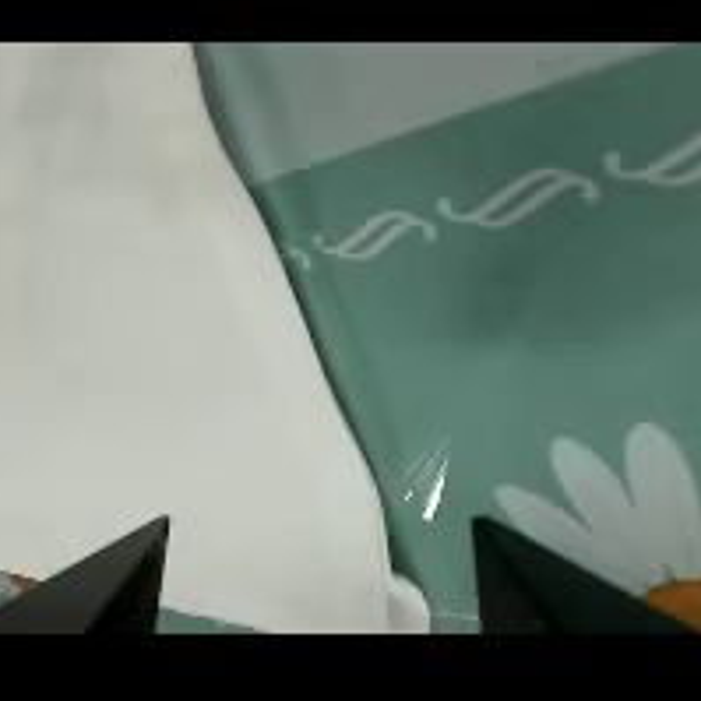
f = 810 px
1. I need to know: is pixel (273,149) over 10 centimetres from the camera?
yes
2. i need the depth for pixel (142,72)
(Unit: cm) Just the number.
21.6
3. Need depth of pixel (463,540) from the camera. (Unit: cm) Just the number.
24.7
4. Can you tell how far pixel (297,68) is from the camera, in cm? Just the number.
19.4
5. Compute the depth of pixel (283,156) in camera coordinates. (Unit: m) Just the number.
0.208
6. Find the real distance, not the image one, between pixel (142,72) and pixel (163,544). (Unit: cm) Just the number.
12.4
